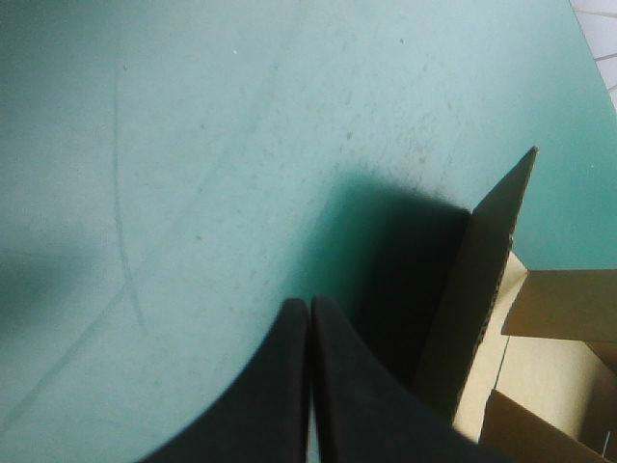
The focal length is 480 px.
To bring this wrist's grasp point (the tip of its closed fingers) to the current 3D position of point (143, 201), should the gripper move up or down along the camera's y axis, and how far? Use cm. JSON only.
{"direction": "up", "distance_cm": 3.4}

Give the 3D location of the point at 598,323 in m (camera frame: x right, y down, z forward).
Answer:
(0.200, 0.079, 0.328)

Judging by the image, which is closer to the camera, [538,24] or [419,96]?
[419,96]

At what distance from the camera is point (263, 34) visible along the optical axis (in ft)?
0.825

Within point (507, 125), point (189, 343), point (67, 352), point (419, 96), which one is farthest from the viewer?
point (507, 125)

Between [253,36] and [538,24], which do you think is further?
[538,24]

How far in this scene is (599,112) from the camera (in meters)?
0.582

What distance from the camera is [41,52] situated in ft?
0.601

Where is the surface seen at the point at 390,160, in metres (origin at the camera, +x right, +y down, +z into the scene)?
(0.058, -0.032, 0.321)

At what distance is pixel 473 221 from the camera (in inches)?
14.31

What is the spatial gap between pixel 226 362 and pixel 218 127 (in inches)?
4.50

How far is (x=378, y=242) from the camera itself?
308mm

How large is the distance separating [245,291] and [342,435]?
0.595 feet

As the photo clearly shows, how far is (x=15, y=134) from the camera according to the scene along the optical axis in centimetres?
17.6

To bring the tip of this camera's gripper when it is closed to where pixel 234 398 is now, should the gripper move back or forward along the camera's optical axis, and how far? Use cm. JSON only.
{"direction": "back", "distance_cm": 4.5}

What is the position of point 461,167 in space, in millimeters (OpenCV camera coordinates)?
(124, -32, 378)

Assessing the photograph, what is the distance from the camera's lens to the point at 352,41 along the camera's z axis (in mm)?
298

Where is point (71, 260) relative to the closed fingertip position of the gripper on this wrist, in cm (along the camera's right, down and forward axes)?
(-9.2, -1.1, 6.7)

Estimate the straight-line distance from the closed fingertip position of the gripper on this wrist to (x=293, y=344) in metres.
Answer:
0.029

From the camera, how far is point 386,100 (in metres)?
0.320

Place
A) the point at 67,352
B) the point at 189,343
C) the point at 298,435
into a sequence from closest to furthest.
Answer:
the point at 298,435 → the point at 67,352 → the point at 189,343

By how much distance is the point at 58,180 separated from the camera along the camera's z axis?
18.5 centimetres

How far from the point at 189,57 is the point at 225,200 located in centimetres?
6.9

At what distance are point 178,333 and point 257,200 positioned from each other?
0.075 meters

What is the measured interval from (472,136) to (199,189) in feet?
0.835

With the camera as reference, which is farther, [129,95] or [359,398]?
[129,95]

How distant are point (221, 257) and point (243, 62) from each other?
9.9 cm
